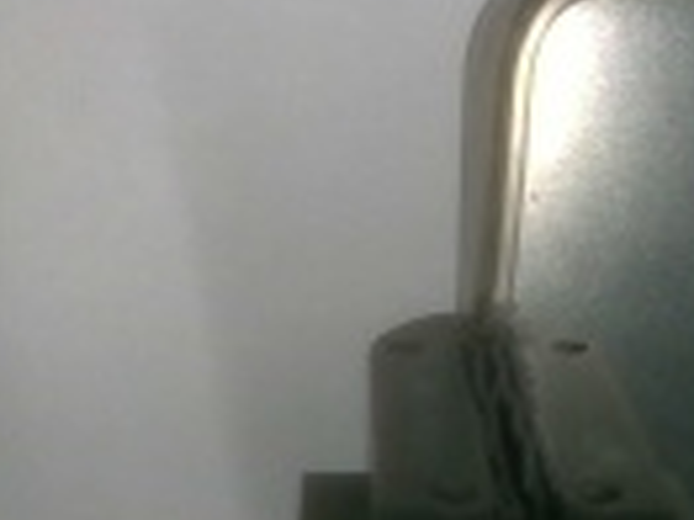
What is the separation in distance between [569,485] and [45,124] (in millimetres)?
116

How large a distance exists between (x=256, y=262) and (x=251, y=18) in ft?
0.12

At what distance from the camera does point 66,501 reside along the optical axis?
159 mm

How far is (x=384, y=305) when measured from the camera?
0.555ft

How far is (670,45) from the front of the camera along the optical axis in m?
0.15

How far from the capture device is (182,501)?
6.31 inches

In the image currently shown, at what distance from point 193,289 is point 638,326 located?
0.06 m

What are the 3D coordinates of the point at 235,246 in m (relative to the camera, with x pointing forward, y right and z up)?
(0.169, -0.016, 0.002)

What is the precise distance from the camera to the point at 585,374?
91 millimetres

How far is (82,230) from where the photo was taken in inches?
6.60

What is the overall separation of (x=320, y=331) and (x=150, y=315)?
0.02 metres

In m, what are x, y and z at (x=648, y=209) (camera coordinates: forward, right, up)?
(0.150, 0.039, 0.006)

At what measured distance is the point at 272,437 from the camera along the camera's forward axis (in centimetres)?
16.3

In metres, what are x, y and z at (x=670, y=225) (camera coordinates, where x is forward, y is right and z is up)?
(0.151, 0.042, 0.004)

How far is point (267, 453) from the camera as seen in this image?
6.41 inches

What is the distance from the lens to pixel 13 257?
166 mm

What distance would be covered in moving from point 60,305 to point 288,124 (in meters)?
0.04

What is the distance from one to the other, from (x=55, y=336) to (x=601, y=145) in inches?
3.14
